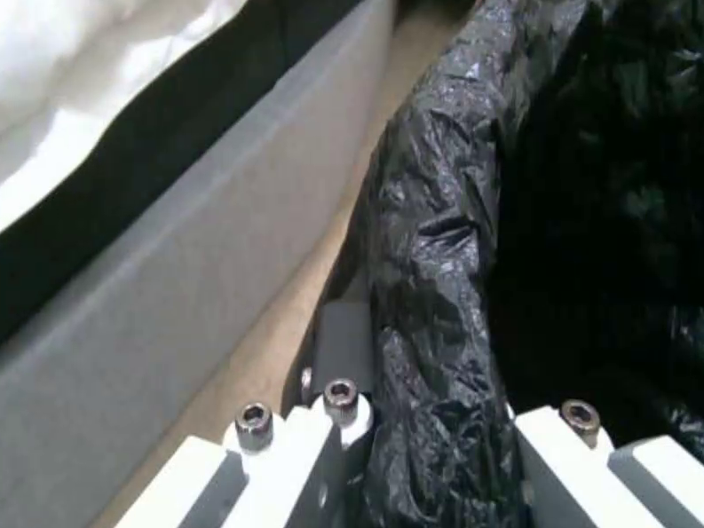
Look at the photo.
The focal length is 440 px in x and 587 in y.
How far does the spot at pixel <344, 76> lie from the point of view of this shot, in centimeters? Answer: 64.1 centimetres
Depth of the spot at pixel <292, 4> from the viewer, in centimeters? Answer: 51.5 centimetres
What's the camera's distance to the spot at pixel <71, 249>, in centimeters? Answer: 32.4 centimetres
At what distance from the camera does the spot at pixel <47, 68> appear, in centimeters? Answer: 22.7 centimetres
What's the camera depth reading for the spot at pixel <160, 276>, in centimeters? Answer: 38.6 centimetres
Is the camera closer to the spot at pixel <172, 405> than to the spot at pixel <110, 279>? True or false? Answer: false
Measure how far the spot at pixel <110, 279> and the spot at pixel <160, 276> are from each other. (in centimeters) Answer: 4.7 centimetres
